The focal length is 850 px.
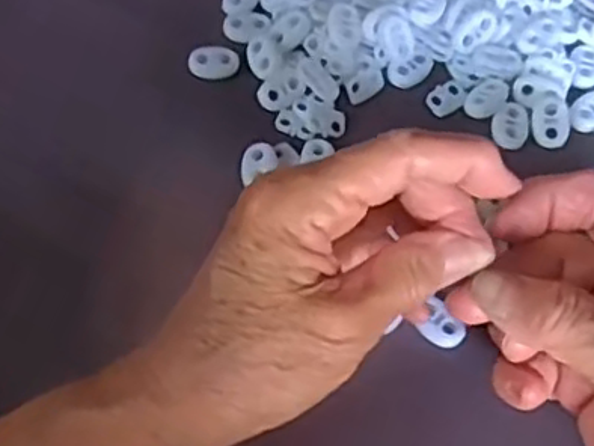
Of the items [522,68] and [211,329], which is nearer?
[211,329]

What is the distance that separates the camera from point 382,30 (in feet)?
1.247

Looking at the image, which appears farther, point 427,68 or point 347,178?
point 427,68

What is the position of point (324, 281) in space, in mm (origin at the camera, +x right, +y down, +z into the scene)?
(9, 18, 264)

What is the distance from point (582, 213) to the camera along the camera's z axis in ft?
0.983

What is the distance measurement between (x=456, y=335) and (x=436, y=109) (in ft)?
0.347

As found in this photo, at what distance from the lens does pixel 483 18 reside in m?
0.386

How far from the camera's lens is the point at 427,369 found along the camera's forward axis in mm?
329

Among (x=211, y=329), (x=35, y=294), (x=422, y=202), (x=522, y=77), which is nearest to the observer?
(x=211, y=329)

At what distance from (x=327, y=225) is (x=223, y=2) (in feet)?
0.586

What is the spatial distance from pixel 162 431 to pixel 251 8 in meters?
0.218

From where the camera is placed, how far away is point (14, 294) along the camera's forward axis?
0.343 m

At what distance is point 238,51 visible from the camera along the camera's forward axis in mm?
387

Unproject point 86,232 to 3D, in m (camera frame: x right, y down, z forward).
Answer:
(-0.091, 0.004, 0.364)

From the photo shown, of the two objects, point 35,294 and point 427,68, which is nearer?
point 35,294

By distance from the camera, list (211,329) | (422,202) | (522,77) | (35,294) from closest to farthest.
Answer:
1. (211,329)
2. (422,202)
3. (35,294)
4. (522,77)

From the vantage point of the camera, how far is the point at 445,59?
39.1 cm

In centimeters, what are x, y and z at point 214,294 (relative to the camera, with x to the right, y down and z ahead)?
(-2.5, 2.2, 25.7)

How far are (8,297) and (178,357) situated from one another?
12.0cm

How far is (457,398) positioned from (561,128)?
130 millimetres

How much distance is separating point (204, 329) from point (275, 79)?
15.6cm

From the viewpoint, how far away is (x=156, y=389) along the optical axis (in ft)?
0.837

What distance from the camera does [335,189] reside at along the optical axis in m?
0.260
